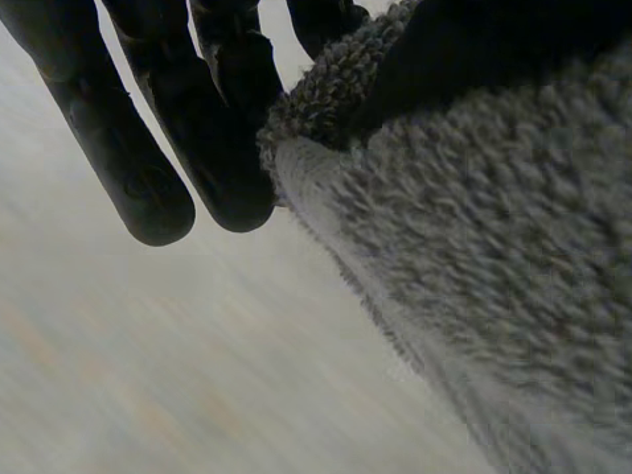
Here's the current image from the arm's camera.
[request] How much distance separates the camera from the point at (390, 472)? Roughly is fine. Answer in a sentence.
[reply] I'd say 53 cm.
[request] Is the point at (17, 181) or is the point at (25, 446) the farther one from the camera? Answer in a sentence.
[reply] The point at (17, 181) sits farther back.
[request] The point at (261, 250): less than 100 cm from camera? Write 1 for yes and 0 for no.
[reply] 1
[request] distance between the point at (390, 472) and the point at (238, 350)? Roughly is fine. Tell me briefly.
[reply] 20 cm
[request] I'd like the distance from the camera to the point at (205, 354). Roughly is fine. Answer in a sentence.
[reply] It's about 55 cm away.
